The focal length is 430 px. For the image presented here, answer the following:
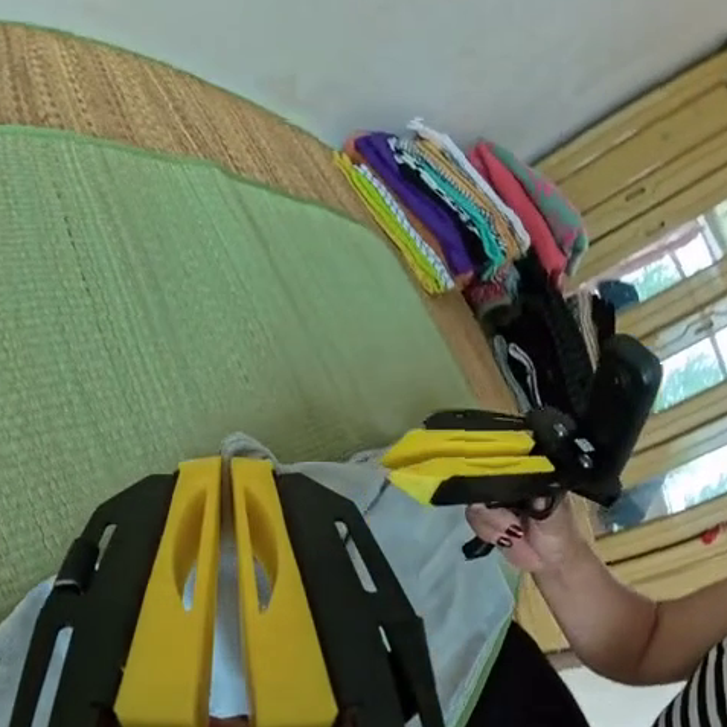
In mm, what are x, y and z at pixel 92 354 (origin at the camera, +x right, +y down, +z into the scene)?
(-230, -18, 322)

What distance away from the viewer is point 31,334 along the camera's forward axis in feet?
0.924

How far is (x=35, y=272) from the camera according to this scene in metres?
0.312

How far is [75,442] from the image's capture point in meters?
0.271

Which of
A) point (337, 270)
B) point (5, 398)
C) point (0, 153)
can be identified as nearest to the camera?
point (5, 398)

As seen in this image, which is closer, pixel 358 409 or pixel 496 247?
pixel 358 409

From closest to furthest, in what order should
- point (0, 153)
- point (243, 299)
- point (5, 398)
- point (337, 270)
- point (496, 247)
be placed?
point (5, 398)
point (0, 153)
point (243, 299)
point (337, 270)
point (496, 247)

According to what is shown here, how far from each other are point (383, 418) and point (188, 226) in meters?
0.405

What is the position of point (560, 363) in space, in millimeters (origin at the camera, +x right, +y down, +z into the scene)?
(723, -30, 1552)

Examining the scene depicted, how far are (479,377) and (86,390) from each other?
1.172 meters

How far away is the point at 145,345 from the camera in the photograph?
377 millimetres

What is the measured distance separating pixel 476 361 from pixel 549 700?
970 mm

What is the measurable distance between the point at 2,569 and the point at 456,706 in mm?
556

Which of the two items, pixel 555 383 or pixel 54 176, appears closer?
pixel 54 176

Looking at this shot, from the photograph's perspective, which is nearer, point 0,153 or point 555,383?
point 0,153

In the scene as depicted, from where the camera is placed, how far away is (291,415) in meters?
0.507

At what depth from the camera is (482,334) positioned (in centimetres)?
165.2

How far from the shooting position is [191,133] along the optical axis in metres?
0.694

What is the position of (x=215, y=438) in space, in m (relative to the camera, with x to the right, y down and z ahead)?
(-0.142, 0.070, 0.393)

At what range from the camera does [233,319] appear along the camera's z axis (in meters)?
0.509

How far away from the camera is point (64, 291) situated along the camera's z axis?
328 mm

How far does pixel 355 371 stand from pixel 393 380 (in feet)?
0.401

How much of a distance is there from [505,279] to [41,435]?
5.392 ft
